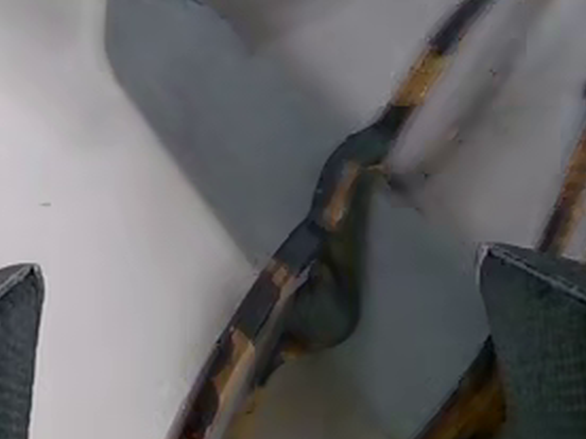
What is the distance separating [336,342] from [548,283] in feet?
0.140

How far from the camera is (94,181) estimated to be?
0.161 metres

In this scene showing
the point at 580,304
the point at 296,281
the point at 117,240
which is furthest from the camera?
the point at 117,240

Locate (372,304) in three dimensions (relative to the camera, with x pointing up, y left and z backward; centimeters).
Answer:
(-1.2, -1.1, -12.2)

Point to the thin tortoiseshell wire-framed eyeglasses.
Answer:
[304,247]

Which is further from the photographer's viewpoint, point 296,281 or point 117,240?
point 117,240

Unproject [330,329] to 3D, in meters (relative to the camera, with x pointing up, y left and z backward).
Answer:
(-0.016, -0.005, -0.120)

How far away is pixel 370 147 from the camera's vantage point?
12.1cm

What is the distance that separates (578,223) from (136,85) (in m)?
0.086

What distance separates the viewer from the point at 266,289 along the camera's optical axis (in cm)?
11.4

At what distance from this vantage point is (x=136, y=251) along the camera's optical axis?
0.152 metres

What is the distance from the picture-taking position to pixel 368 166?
0.118 meters

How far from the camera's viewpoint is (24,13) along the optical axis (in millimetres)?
184

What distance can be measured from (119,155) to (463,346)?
0.081 m

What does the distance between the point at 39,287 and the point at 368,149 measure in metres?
0.050

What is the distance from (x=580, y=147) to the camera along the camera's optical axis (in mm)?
147

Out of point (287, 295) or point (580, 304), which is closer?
point (580, 304)

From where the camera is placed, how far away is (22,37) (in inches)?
7.10
